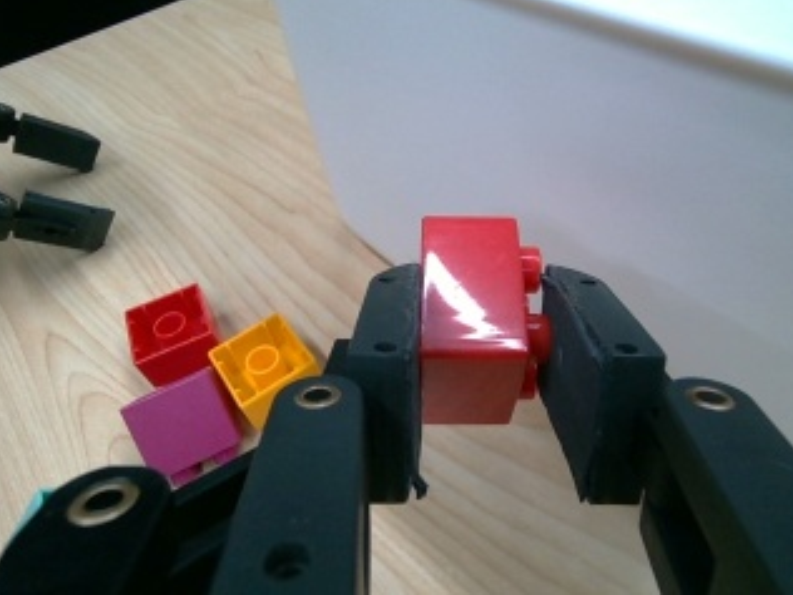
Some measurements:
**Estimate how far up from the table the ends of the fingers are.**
About 4 in.

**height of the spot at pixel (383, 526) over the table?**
About 0 in.

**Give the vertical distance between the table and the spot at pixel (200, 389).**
About 1 in.

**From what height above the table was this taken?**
About 8 in.

